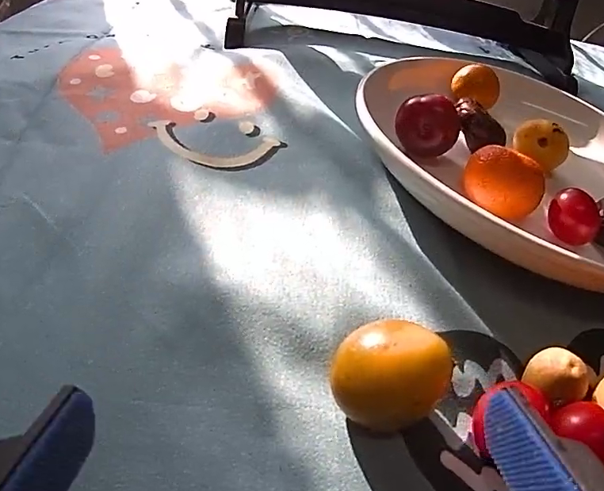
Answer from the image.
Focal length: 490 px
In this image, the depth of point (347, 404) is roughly fifteen centimetres.
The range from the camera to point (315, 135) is thirty centimetres.
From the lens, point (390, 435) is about sixteen centimetres away.
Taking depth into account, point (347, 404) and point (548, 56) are fifty centimetres apart.
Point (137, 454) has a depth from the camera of fourteen centimetres.
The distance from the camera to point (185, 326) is nineteen centimetres.
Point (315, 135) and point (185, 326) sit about sixteen centimetres from each other.
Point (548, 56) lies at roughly forty-eight centimetres from the camera.
